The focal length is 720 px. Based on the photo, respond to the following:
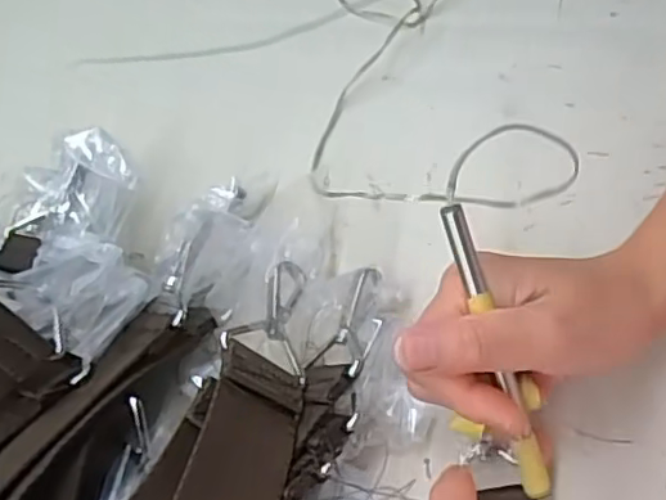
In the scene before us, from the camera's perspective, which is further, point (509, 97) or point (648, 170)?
point (509, 97)

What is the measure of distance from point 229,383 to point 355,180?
0.164 meters

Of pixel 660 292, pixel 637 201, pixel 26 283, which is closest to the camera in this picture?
pixel 660 292

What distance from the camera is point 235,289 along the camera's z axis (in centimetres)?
37.7

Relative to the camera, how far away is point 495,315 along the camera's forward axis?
27.0 cm

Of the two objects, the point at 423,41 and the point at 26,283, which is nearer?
the point at 26,283

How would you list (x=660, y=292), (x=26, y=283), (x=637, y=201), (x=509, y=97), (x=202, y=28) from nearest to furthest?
(x=660, y=292) → (x=26, y=283) → (x=637, y=201) → (x=509, y=97) → (x=202, y=28)

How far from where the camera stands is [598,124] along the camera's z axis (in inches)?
16.71

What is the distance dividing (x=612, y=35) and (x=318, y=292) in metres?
0.281

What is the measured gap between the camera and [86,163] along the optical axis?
390 millimetres

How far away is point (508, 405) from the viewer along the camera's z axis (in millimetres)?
271

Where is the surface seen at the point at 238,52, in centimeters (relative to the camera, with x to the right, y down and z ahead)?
(-6.7, -14.3, 52.0)

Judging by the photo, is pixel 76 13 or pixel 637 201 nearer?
pixel 637 201

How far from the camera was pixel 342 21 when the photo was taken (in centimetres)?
51.1

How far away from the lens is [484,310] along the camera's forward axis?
27.4 cm

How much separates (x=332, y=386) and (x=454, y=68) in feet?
0.790

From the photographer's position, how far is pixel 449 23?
1.622 ft

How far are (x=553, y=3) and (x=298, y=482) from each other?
1.240ft

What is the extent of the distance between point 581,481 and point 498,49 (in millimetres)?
288

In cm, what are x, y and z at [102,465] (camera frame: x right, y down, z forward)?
(-10.1, 9.5, 34.3)

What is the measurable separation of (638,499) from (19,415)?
0.878ft

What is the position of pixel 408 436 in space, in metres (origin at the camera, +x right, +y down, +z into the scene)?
(0.035, 0.084, 0.329)

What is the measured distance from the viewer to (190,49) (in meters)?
0.536
